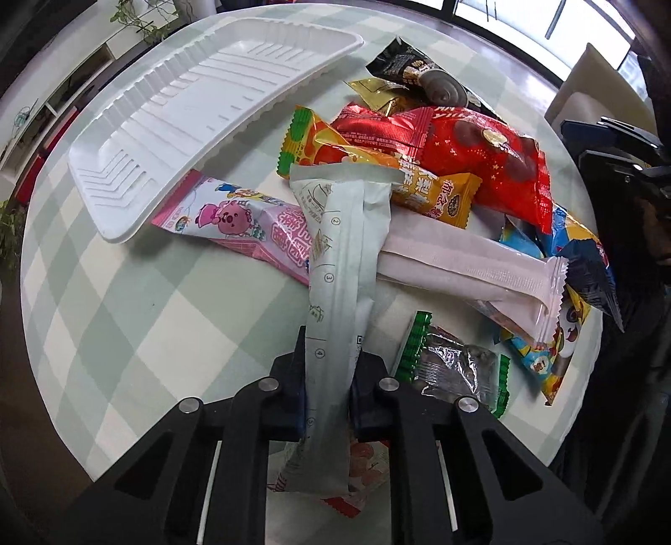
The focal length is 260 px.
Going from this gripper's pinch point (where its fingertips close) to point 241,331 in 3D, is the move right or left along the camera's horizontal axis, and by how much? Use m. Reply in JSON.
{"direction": "left", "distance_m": 0.045}

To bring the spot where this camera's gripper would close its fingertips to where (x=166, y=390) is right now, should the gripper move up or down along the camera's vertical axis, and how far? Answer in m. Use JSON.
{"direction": "down", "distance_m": 0.037}

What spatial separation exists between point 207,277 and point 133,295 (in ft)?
0.20

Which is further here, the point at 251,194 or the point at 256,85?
the point at 256,85

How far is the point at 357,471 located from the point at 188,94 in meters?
0.32

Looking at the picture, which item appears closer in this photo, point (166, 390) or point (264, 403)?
point (264, 403)

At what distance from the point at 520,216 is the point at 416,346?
0.09 m

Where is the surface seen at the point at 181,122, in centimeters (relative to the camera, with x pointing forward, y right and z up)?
(17.3, -12.6, 12.6)

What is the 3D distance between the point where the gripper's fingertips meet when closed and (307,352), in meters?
0.05

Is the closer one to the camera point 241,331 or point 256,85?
point 241,331

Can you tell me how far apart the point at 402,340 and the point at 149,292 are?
0.15 metres

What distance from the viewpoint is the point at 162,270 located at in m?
0.14

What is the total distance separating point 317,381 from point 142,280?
0.13 meters

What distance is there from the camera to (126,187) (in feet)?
0.51

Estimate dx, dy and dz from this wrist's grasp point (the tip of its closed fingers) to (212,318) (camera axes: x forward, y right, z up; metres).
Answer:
(0.000, -0.063, 0.007)

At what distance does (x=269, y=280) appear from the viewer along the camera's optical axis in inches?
5.36

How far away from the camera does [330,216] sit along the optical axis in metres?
0.10

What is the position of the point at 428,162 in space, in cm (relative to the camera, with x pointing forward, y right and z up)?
(12.8, 5.7, 5.9)

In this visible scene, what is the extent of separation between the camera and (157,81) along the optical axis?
0.18 meters

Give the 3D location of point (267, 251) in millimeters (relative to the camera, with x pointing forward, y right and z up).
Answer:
(133, -31, 9)

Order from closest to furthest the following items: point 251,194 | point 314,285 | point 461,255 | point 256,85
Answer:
1. point 314,285
2. point 461,255
3. point 251,194
4. point 256,85

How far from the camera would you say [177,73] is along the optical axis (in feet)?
0.62

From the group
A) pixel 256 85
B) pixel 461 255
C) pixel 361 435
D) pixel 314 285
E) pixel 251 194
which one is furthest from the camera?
pixel 256 85

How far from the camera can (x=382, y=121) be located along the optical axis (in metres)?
0.14

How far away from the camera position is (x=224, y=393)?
0.12 meters

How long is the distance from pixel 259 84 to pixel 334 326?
21.6 centimetres

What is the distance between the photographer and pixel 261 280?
0.14 m
